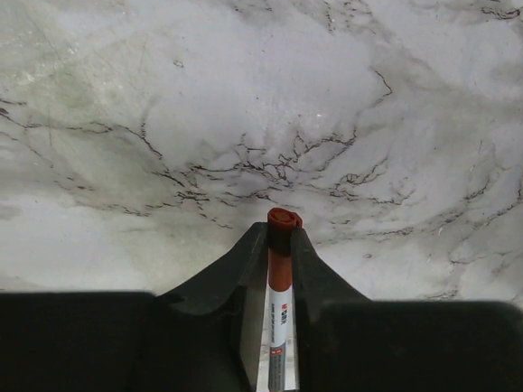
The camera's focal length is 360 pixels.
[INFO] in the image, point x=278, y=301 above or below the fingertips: below
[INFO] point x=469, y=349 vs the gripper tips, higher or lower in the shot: lower
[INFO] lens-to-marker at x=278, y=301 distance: 166 millimeters
